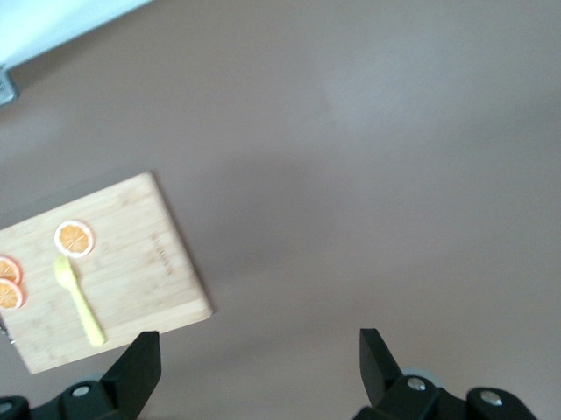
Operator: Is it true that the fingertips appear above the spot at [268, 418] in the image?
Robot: Yes.
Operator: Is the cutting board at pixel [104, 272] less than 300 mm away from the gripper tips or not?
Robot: No.
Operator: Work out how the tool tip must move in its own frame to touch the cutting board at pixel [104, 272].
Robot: 254 mm left; 72 mm down; 341 mm forward.
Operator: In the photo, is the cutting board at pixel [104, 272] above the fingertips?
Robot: Yes.
